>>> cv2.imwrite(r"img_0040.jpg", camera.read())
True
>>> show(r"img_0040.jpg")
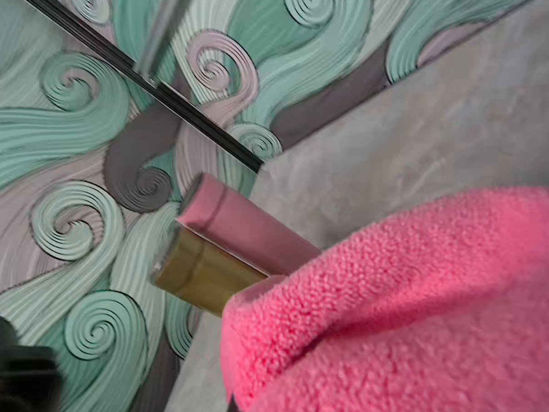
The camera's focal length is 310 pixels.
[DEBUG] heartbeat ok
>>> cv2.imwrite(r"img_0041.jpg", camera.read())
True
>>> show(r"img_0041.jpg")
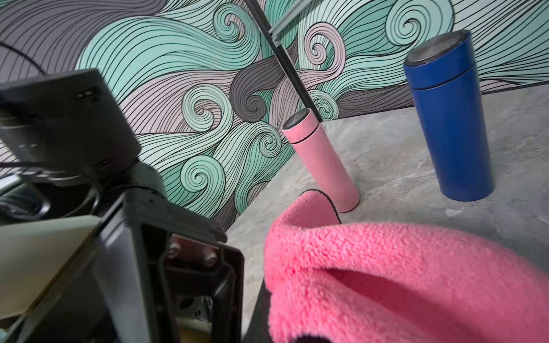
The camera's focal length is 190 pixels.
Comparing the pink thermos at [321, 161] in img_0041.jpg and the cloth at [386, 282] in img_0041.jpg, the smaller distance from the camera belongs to the cloth.
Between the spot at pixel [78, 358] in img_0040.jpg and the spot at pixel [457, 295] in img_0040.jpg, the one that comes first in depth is the spot at pixel [457, 295] in img_0040.jpg.
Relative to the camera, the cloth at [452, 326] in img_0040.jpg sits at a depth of 2.5 inches.
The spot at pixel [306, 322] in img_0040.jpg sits 2.9 inches from the camera.
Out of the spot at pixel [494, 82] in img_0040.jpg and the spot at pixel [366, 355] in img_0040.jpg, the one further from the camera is the spot at pixel [494, 82] in img_0040.jpg.
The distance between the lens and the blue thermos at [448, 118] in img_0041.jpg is 9.4 inches.
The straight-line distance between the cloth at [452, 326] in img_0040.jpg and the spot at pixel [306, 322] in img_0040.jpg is 1.2 inches.
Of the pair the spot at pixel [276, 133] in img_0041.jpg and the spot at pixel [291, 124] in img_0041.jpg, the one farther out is the spot at pixel [276, 133] in img_0041.jpg.
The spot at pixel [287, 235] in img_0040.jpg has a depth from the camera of 15.4 inches.
